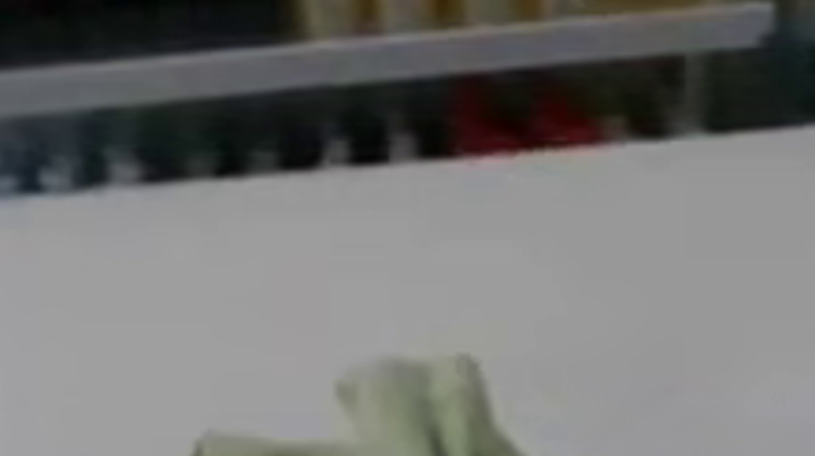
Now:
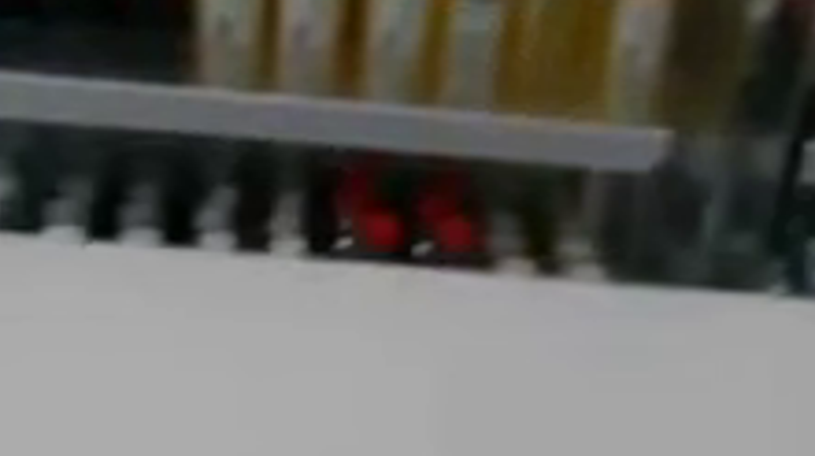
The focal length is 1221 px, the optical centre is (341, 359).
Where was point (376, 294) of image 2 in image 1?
[553, 181]
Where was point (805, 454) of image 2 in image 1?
out of view
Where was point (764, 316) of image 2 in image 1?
out of view
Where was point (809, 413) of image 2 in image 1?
out of view
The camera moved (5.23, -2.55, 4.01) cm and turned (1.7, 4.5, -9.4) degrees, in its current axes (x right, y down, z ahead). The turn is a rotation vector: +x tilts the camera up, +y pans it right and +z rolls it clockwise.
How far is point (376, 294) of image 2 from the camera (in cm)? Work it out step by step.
Match in image 1: (553, 181)
Lens distortion: small
With the camera's turn undone = (553, 181) rotated by (-1.7, -4.5, 9.4) degrees = (478, 248)
Disparity in x = 478 − 376 = 102 px
Pixels from centre = 478 − 341 = 137 px
Depth = (focal length × move right − pixels from centre × move ahead) / disparity = (1221 × 5.23 − 137 × 4.01) / 102 = (6385.83 − 549.37) / 102 = 5836.46 / 102 = 57.2 cm
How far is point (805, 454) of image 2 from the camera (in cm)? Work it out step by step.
Match in image 1: out of view, so can't triangulate
Depth by eye ≈ 47.9 cm
